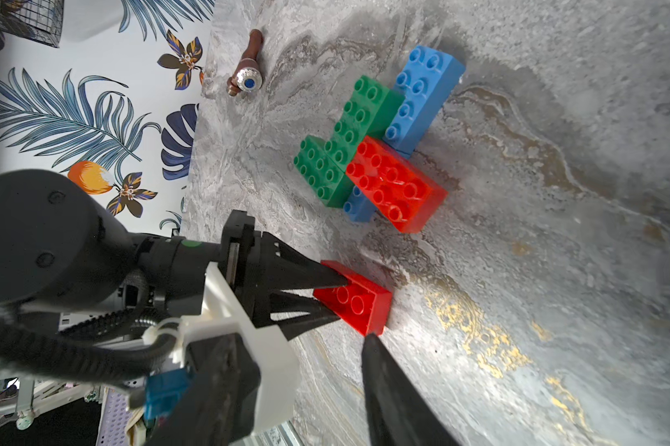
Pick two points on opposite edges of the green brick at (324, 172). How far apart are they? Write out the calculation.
True size ~ 6.7 cm
Edges: (301, 142), (345, 201)
Apparent size = sqrt((345 - 301)**2 + (201 - 142)**2) = 74 px
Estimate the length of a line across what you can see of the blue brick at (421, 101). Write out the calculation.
True size ~ 3.6 cm
Edges: (395, 84), (438, 112)
Apparent size = sqrt((438 - 395)**2 + (112 - 84)**2) = 51 px
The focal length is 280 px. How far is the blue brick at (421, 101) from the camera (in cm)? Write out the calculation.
Depth = focal length * true size / apparent size = 280 * 3.6 / 51 = 19.8 cm
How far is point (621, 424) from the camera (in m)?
0.12
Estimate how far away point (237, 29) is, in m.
0.54
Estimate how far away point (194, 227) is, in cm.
64.8
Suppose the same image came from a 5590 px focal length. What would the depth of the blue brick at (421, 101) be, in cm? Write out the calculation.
Depth = focal length * true size / apparent size = 5590 * 3.6 / 51 = 394.6 cm
